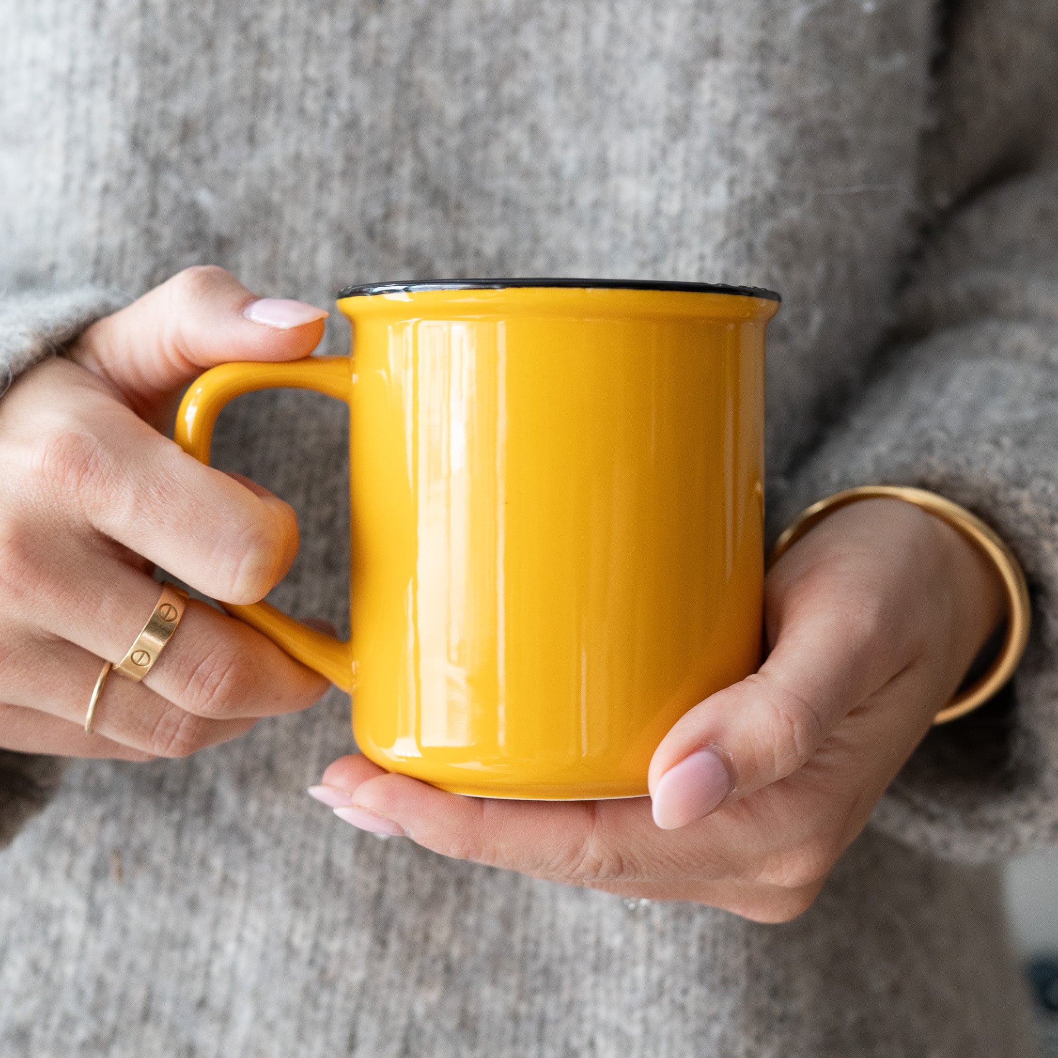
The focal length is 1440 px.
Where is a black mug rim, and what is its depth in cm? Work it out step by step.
Pixel: (554, 281)
Edge pixels: (344, 288), (779, 297)
Apparent span = √((779 − 344)² + (297 − 288)²) = 435 px
Physical span ≈ 7.9 cm
Distance from the camera = focal length × physical span / apparent span = 1440 × 7.9 / 435 = 26.2 cm
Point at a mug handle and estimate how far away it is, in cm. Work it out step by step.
Pixel: (199, 449)
Edge pixels: (247, 363), (310, 668)
Apparent span = √((310 − 247)² + (668 − 363)²) = 311 px
Physical span ≈ 6.3 cm
Distance from the camera = focal length × physical span / apparent span = 1440 × 6.3 / 311 = 29.2 cm
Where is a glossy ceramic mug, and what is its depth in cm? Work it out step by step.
Pixel: (535, 520)
Edge pixels: (497, 796), (569, 283)
Apparent span = √((569 − 497)² + (796 − 283)²) = 518 px
Physical span ≈ 9.8 cm
Distance from the camera = focal length × physical span / apparent span = 1440 × 9.8 / 518 = 27.2 cm
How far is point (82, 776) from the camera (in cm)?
36.4
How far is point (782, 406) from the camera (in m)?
0.379
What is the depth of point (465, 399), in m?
0.267
